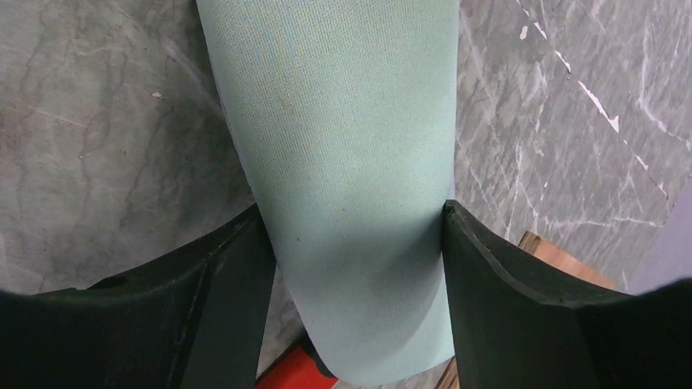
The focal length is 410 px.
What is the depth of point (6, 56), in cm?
10.1
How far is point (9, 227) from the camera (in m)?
0.113
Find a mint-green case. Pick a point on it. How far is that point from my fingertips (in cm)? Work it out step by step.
Where the fingertips would meet: at (359, 210), depth ≈ 14.9 cm
Mint-green case: at (326, 74), depth ≈ 9.7 cm
Forward = object depth - fingertip depth = 9.7 - 14.9 = -5.2 cm
Right of the fingertips ≈ -0.6 cm
Down from the fingertips ≈ -3.8 cm
Straight-line distance = √(forward² + right² + down²) = √((-5.2)² + (-0.6)² + (-3.8)²) = 6.5 cm
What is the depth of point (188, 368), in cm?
7.7
